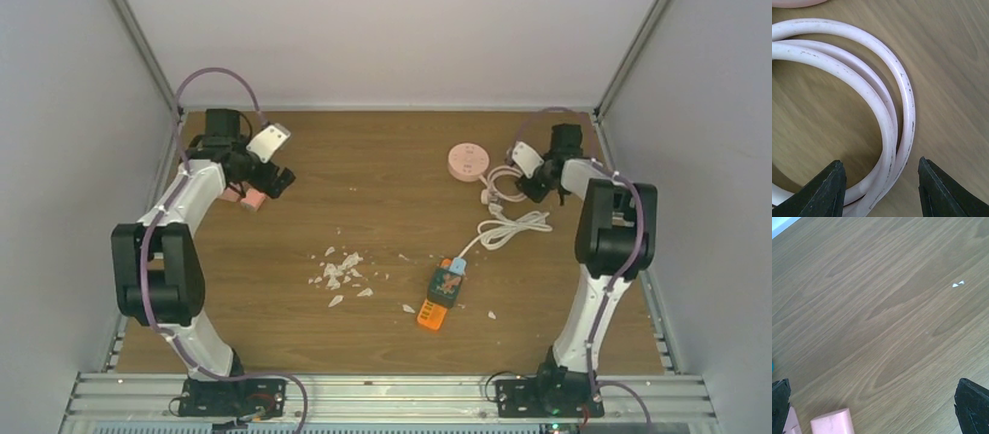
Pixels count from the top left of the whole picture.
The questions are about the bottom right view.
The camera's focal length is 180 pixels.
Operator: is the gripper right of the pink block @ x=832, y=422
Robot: yes
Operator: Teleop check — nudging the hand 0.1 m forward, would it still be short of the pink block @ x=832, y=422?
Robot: no
